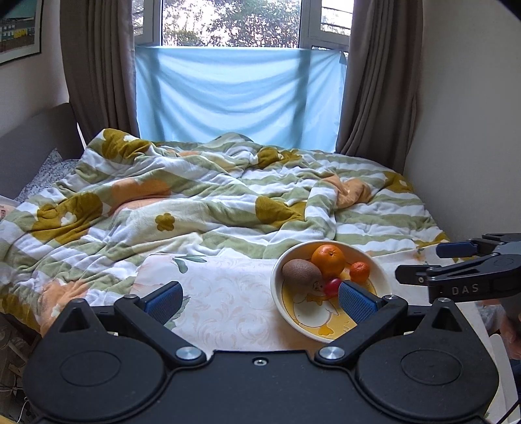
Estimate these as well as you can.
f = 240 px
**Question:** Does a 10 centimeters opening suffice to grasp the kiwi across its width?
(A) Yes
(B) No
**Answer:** (A)

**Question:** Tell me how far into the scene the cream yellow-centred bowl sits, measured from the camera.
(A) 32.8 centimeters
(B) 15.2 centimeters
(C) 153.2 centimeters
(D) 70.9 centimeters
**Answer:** (A)

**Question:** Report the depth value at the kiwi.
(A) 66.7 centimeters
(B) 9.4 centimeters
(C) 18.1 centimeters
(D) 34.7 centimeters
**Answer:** (D)

